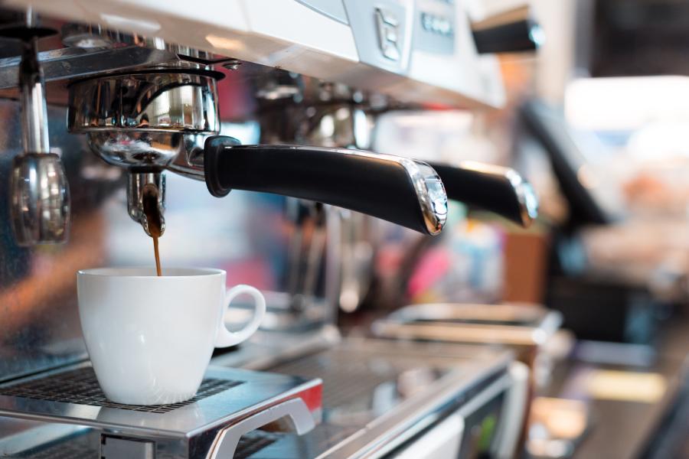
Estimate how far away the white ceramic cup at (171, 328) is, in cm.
46.9
